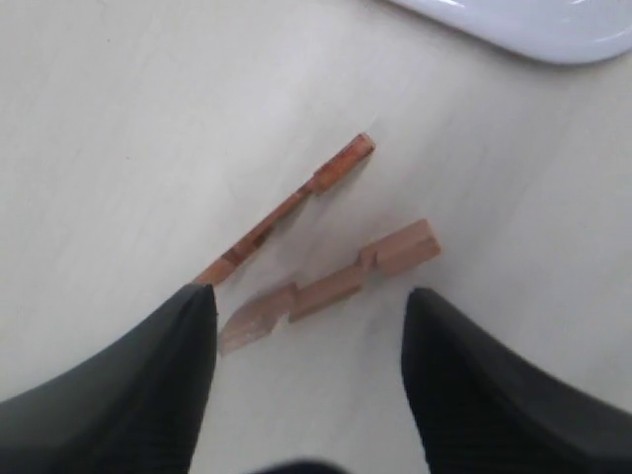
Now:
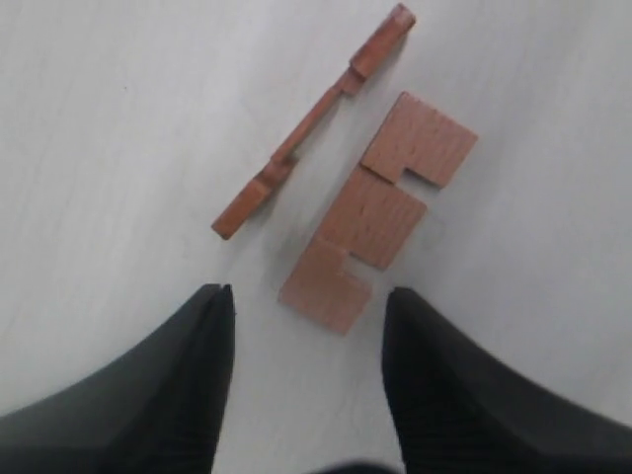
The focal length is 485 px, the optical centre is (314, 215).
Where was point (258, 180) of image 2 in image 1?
[226, 258]
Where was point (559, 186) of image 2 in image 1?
[493, 296]
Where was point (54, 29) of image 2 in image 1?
[75, 99]
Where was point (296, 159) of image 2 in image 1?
[264, 241]
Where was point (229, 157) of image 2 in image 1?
[209, 228]
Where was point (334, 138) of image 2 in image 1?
[301, 225]
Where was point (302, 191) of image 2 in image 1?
[269, 266]
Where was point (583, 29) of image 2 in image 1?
[525, 166]
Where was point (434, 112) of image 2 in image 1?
[389, 217]
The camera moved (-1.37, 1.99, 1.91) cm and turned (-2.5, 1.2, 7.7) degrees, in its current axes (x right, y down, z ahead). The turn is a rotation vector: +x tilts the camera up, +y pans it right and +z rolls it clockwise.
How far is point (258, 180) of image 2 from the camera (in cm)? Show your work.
Same point in image 1: (226, 258)
Lens distortion: small
Corrected for the turn = (226, 258) rotated by (2.5, -1.2, -7.7) degrees = (221, 249)
Shift in y = 249 − 180 = 69 px
Pixels from centre = 249 − 215 = 34 px
Depth = (focal length × move down − pixels from centre × move ahead) ÷ shift = (485 × 1.99 − 34 × 1.91) ÷ 69 = (965.15 − 64.94) ÷ 69 = 900.21 ÷ 69 = 13.0 cm
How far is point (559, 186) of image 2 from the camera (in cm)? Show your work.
Same point in image 1: (493, 296)
Lens distortion: small
Corrected for the turn = (493, 296) rotated by (2.5, -1.2, -7.7) degrees = (488, 250)
Shift in x = 488 − 559 = -71 px
Pixels from centre = 488 − 314 = 174 px
Depth = (focal length × move right − pixels from centre × move ahead) ÷ shift = (485 × (-1.37) − 174 × 1.91) ÷ (-71) = (-664.45 − 332.34) ÷ (-71) = -996.79 ÷ (-71) = 14.0 cm
